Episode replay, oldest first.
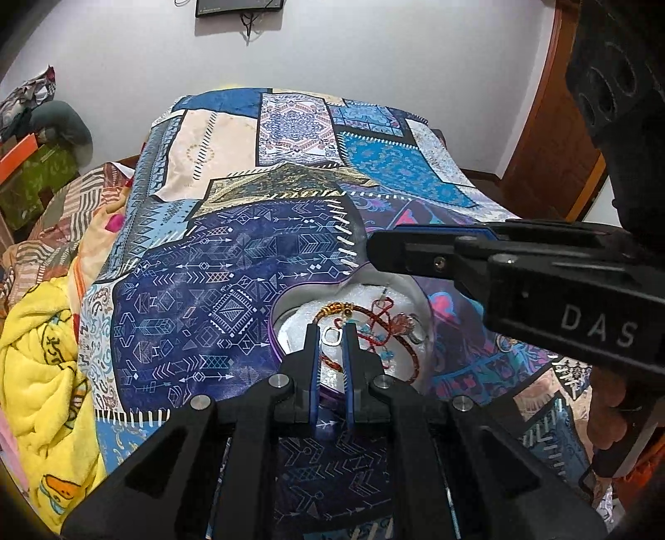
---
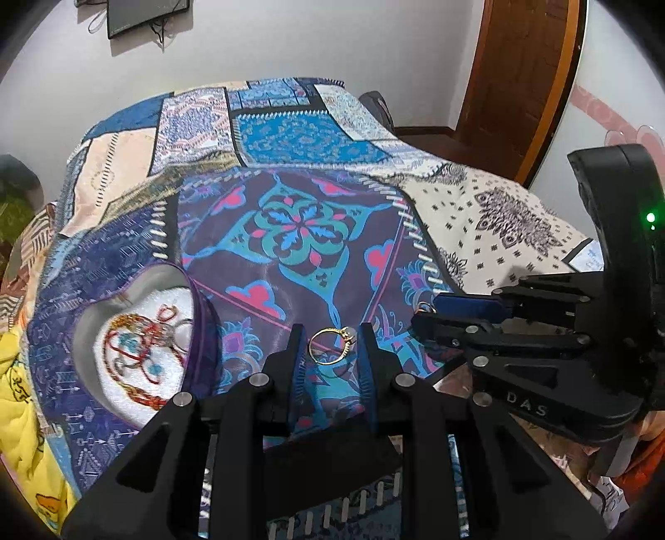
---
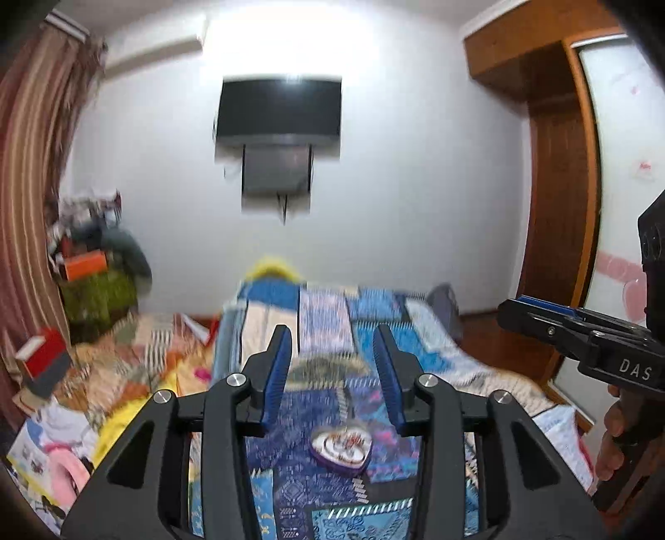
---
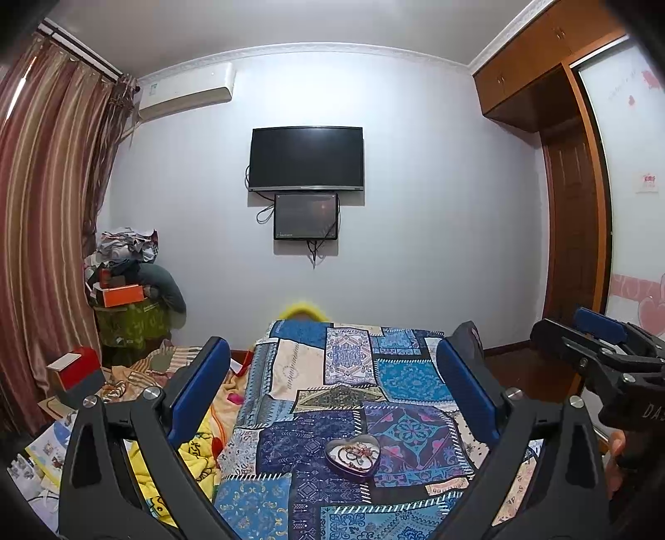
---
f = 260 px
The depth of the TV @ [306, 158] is 151 cm.
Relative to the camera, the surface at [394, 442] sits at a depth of 40 cm.
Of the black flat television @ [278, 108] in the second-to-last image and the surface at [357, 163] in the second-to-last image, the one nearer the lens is the black flat television @ [278, 108] in the second-to-last image.
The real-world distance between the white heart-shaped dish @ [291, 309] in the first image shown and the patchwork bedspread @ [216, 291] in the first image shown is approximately 6 cm.
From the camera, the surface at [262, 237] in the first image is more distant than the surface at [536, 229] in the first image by 9 cm.
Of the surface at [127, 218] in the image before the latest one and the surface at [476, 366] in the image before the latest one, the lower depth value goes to the surface at [476, 366] in the image before the latest one.
